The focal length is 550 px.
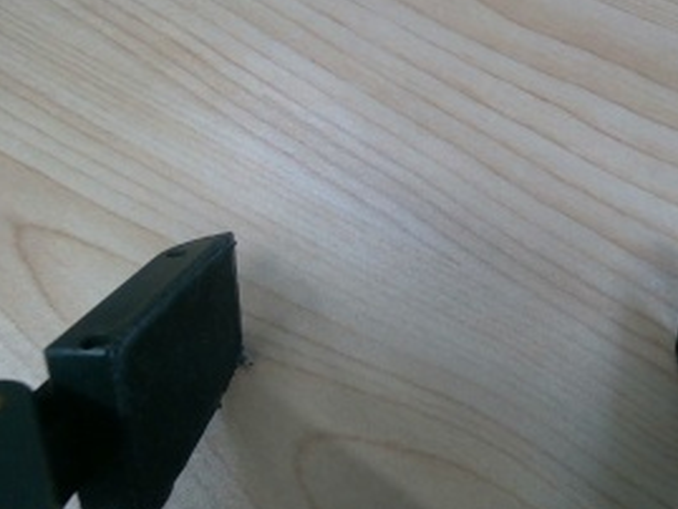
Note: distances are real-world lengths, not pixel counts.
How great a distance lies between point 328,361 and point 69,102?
9.1 cm

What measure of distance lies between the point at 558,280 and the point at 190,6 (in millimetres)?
118

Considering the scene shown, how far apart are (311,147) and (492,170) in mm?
41

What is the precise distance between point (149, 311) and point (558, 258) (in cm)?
7.6

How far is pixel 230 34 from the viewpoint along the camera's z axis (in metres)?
0.143

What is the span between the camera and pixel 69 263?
118 mm

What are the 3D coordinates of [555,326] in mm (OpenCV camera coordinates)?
(41, 14, 99)

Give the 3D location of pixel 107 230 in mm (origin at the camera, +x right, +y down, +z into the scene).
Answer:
(-48, -5, 121)

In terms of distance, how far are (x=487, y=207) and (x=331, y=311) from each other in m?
0.039

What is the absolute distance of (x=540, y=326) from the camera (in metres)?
0.100

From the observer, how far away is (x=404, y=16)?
0.459 feet

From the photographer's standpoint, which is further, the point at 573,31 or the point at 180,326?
the point at 573,31

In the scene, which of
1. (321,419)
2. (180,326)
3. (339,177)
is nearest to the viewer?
(180,326)

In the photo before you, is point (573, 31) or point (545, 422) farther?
point (573, 31)

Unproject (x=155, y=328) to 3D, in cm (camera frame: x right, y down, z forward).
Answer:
(-2.1, 0.9, 6.8)

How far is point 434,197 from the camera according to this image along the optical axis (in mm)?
115

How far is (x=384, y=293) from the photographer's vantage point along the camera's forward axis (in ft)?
0.350

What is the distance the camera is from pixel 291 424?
98mm

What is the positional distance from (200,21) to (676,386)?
0.457 ft

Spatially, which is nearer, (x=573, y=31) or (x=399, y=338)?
(x=399, y=338)

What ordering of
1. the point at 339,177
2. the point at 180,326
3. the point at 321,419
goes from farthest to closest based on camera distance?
the point at 339,177
the point at 321,419
the point at 180,326

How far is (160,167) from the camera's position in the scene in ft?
0.415

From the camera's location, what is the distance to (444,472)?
0.091 meters
